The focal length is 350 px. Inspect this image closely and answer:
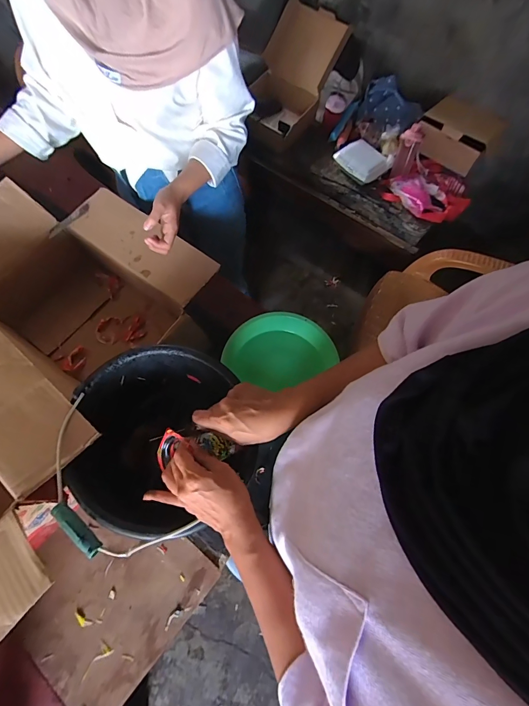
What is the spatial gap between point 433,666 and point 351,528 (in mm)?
84

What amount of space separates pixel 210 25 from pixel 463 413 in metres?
0.63

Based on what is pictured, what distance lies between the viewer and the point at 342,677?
210 mm

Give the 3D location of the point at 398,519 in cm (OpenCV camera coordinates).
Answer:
(8.7, 10.8, 22.8)

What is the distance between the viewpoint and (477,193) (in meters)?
1.42

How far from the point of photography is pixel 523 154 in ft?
4.25

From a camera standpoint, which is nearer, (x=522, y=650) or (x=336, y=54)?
(x=522, y=650)

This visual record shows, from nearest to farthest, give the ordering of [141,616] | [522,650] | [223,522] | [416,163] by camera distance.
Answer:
[522,650] < [223,522] < [141,616] < [416,163]

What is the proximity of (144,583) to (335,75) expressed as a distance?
1722 millimetres

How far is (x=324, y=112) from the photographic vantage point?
1421 millimetres

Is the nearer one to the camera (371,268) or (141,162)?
(141,162)

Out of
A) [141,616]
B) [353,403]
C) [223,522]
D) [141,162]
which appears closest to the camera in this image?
[353,403]

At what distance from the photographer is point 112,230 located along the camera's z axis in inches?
28.48

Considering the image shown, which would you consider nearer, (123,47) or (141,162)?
(123,47)

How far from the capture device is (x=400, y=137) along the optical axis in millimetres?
1359

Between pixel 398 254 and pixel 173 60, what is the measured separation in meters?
1.10

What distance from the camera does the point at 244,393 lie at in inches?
18.51

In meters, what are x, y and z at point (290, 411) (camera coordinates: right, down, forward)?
(0.034, 0.076, 0.455)

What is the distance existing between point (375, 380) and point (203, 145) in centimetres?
58.1

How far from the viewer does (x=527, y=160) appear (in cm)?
130.4

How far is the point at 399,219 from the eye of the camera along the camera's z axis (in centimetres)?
134.8

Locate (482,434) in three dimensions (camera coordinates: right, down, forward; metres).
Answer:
(0.126, 0.047, 0.203)

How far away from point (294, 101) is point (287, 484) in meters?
1.64
